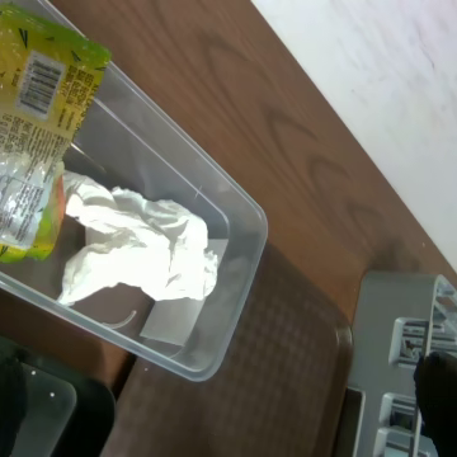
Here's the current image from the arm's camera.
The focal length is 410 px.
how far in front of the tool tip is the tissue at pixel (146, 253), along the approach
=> 17.8 cm
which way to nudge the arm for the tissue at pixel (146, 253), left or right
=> Left
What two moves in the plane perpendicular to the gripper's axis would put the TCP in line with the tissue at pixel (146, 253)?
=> 4.9 cm to the left and 6.8 cm down
